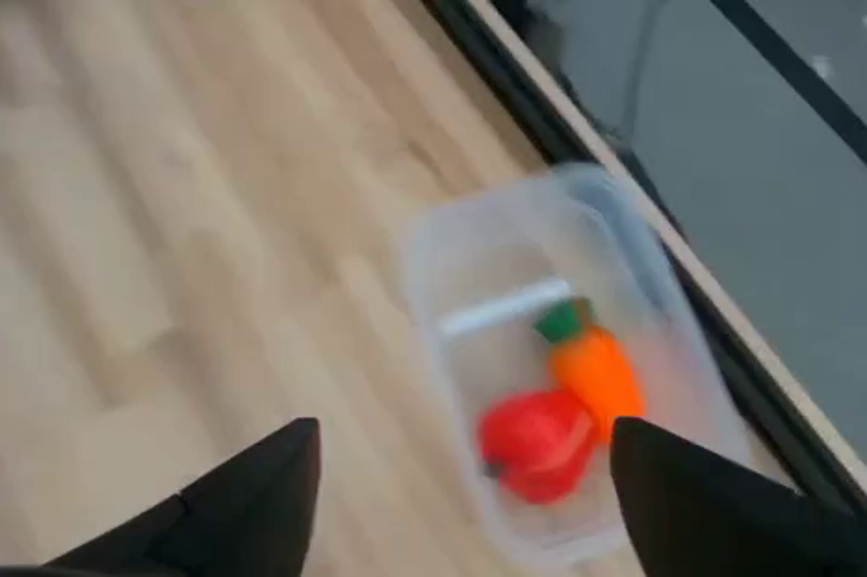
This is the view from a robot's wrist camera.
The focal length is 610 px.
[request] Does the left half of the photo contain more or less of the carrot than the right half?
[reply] Less.
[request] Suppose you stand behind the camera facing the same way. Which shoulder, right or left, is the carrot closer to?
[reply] Right.
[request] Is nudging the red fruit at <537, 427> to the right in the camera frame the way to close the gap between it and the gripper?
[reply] No.
